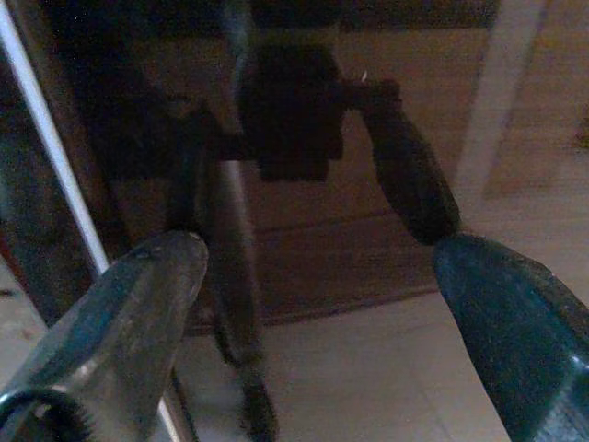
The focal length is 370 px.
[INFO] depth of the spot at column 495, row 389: 3 inches
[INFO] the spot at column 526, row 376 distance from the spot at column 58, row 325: 3 inches
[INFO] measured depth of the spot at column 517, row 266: 3 inches
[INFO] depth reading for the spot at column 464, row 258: 3 inches
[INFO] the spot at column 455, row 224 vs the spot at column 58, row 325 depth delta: 2 inches
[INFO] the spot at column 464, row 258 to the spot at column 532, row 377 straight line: 1 inch
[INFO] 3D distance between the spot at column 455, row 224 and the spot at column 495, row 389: 2 inches
